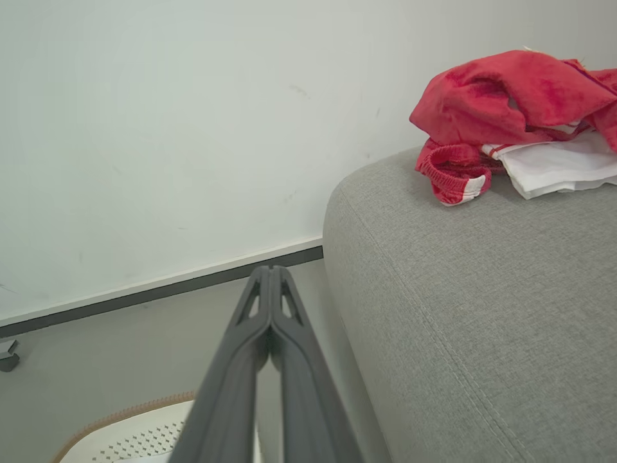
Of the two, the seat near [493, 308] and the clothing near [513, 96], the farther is the clothing.
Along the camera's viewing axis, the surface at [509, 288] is 9.5 inches out.
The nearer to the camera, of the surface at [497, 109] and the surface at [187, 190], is the surface at [497, 109].
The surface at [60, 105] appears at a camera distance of 23.1 inches.
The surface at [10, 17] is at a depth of 19.9 inches.
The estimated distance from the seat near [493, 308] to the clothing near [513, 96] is 7.2 inches.
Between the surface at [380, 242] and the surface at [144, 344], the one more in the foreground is the surface at [380, 242].
